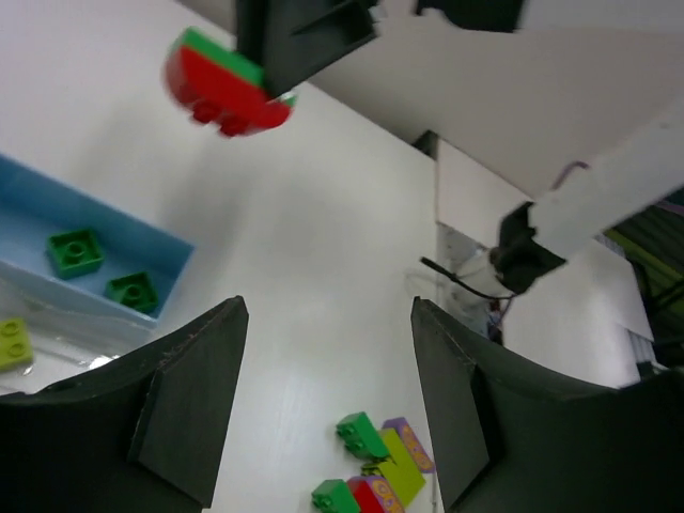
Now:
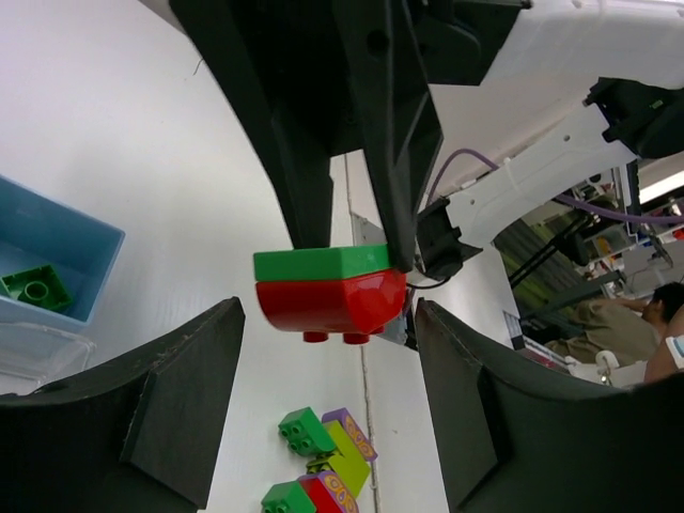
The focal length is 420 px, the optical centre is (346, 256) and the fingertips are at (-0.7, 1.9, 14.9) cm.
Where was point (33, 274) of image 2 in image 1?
[133, 278]
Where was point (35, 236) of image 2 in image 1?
[136, 248]
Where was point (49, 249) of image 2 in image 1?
[149, 258]
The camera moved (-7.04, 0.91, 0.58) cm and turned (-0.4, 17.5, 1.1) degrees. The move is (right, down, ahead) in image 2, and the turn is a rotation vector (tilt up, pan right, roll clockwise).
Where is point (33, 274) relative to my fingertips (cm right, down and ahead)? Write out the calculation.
Match in image 1: (133, 278)
Lens distortion: small
Corrected for the turn = (133, 278) rotated by (0.4, -17.5, -1.1) degrees = (-64, 287)
Parallax in x = -64 − 33 = -97 px
Pixels from centre = -64 − 346 = -410 px
Depth = (focal length × move right − pixels from centre × move ahead) ÷ parallax = (420 × (-7.04) − (-410) × 0.58) ÷ (-97) = (-2956.8 − (-237.8)) ÷ (-97) = -2719 ÷ (-97) = 28.0 cm
Right of the camera ≈ -21.1 cm
Down from the camera ≈ 1.2 cm
Offset = (right, down, depth) − fingertips = (-21.1, 1.2, 28.0) − (-0.7, 1.9, 14.9) = (-20.4, -0.7, 13.1) cm
Would the fingertips close on that exact spot? no
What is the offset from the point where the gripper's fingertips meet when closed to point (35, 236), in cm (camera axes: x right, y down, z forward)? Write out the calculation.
Match in image 1: (136, 248)
Lens distortion: small
Corrected for the turn = (136, 248) rotated by (0.4, -17.5, -1.1) degrees = (-61, 249)
Parallax in x = -61 − 35 = -96 px
Pixels from centre = -61 − 346 = -407 px
Depth = (focal length × move right − pixels from centre × move ahead) ÷ parallax = (420 × (-7.04) − (-407) × 0.58) ÷ (-96) = (-2956.8 − (-236.06)) ÷ (-96) = -2720.74 ÷ (-96) = 28.3 cm
Right of the camera ≈ -21.2 cm
Down from the camera ≈ -1.4 cm
Offset = (right, down, depth) − fingertips = (-21.2, -1.4, 28.3) − (-0.7, 1.9, 14.9) = (-20.5, -3.3, 13.4) cm
Would the fingertips close on that exact spot? no
